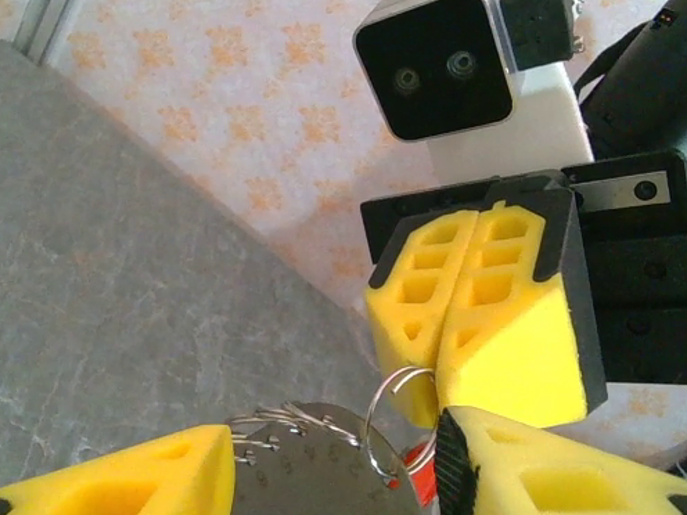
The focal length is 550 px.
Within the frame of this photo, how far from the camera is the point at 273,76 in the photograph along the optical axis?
634 millimetres

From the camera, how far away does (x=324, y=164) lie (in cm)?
67.5

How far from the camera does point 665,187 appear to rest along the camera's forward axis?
0.524 feet

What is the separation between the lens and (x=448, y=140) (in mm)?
186

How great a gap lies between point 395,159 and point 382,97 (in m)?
0.488

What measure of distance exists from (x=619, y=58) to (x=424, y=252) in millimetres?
150

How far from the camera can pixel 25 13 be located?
2.032ft

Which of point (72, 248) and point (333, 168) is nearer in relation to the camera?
point (72, 248)

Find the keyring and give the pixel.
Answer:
(400, 425)

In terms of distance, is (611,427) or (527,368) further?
(611,427)

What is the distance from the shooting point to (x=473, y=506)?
0.243 ft

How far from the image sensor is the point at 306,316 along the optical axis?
661 mm

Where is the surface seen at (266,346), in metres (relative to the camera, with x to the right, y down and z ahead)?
(-0.082, 0.095, 0.582)

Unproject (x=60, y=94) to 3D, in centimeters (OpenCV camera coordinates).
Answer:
(-33.5, -19.3, 62.4)

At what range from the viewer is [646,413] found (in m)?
0.753

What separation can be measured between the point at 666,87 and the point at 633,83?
1.3 centimetres

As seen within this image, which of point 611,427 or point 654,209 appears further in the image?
point 611,427

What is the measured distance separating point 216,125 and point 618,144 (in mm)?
546
